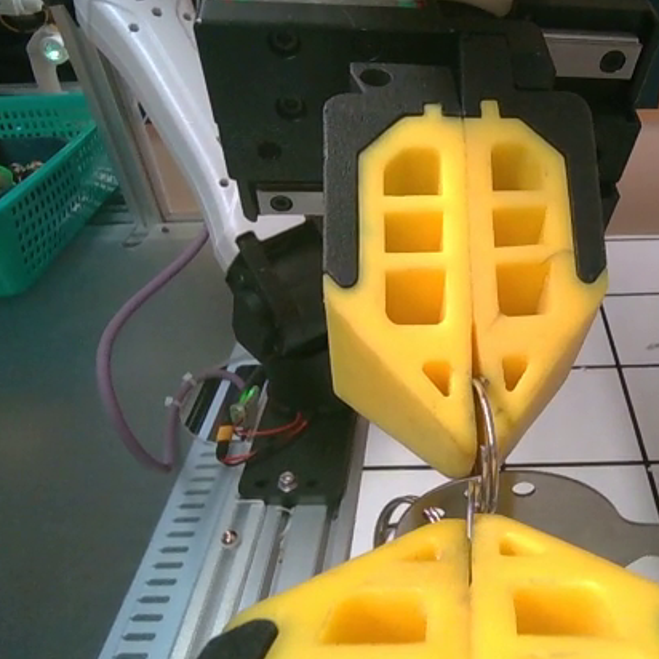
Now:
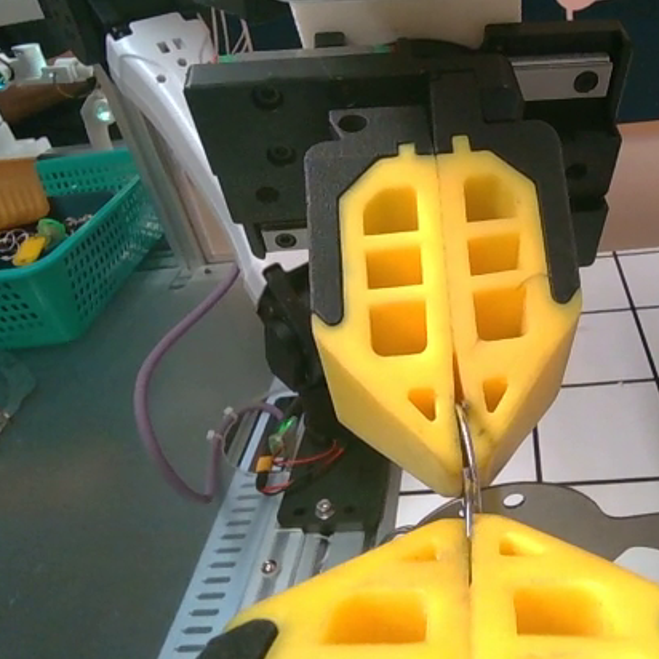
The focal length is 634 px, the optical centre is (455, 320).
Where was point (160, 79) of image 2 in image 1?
[133, 28]
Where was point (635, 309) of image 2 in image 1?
hidden
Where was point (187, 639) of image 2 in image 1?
[143, 608]
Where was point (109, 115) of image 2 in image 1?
[59, 55]
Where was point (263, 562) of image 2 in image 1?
[223, 532]
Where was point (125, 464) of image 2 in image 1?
[76, 427]
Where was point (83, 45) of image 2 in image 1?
out of view
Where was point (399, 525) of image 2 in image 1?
[363, 502]
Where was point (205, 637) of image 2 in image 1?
[162, 606]
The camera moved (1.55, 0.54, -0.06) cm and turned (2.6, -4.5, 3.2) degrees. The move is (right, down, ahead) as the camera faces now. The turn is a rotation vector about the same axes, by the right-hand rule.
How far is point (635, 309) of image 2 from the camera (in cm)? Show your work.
In image 1: hidden, so can't triangulate
Estimated depth ≈ 58.3 cm
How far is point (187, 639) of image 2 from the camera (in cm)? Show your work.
In image 1: (143, 608)
Lens distortion: small
Corrected for the turn = (143, 608) rotated by (-2.6, 4.5, -3.2) degrees = (213, 648)
Disparity in x = 213 - 187 = 26 px
Pixels from centre = 213 - 455 = -242 px
Depth = (focal length · move right - pixels from centre · move ahead) / disparity = (634 · 1.55 - (-242) · (-0.06)) / 26 = (982.7 - 14.52) / 26 = 968.18 / 26 = 37.2 cm
